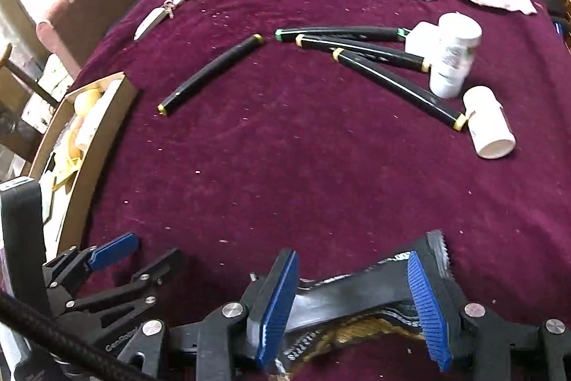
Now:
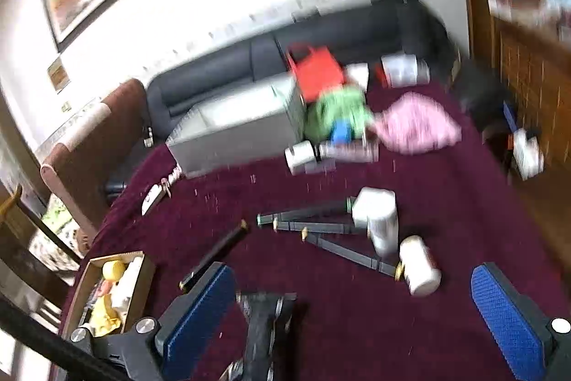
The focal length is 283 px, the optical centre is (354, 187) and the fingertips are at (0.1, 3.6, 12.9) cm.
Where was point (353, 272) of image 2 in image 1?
[397, 109]
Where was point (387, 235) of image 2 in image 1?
[456, 70]
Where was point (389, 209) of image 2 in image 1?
[471, 33]
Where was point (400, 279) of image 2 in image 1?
[462, 130]
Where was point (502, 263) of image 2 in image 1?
out of view
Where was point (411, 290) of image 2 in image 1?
[476, 146]
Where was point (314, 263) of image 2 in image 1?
[346, 89]
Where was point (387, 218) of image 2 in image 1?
[464, 45]
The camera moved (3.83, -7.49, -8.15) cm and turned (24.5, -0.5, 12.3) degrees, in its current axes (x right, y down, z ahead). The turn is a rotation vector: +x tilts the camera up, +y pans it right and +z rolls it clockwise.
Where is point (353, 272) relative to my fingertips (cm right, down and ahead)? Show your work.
In image 1: (397, 109)
Lens distortion: too large to triangulate
Estimated depth ≈ 33.3 cm
Right of the camera ≈ -0.1 cm
Down from the camera ≈ 10.4 cm
From the fingertips = (right, down, depth) - fingertips = (-0.1, 10.4, 33.3) - (0.1, 3.6, 12.9) = (-0.2, 6.8, 20.4) cm
Would closing now pinch that exact spot? no
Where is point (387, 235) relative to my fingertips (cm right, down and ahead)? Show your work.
In image 1: (456, 70)
Lens distortion: too large to triangulate
Estimated depth ≈ 31.4 cm
Right of the camera ≈ 3.7 cm
Down from the camera ≈ 5.5 cm
From the fingertips = (right, down, depth) - fingertips = (3.7, 5.5, 31.4) - (0.1, 3.6, 12.9) = (3.6, 1.9, 18.5) cm
Would closing now pinch that exact spot? no
